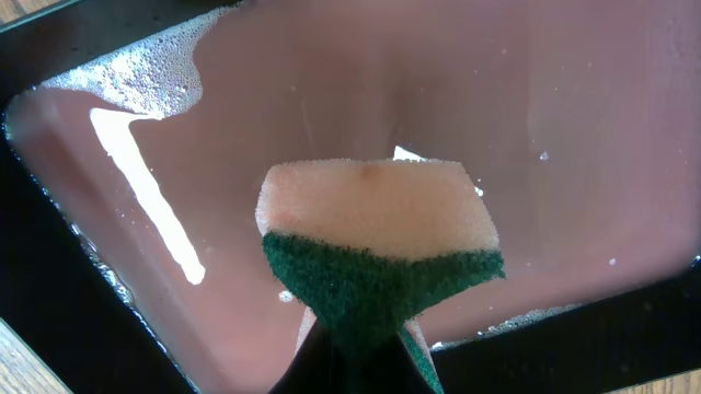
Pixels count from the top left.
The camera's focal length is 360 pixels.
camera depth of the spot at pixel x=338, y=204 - 3.1 inches
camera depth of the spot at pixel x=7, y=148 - 5.1 inches
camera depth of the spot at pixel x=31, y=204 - 5.2 inches
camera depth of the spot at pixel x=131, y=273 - 6.0 inches
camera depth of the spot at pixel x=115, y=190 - 5.4 inches
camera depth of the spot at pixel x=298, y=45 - 4.8 inches
